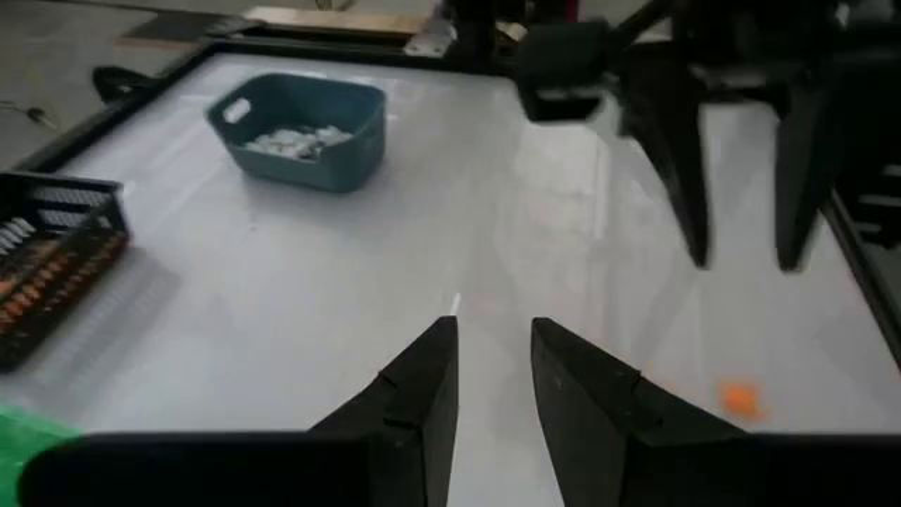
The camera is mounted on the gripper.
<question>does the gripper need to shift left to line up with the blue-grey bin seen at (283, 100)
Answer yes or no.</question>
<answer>Yes.</answer>
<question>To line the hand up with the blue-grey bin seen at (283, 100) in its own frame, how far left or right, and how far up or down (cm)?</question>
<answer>Move 18.6 cm left and 4.8 cm up.</answer>
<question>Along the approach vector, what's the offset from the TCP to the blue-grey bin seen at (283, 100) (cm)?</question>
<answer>I'd say 39.4 cm.</answer>
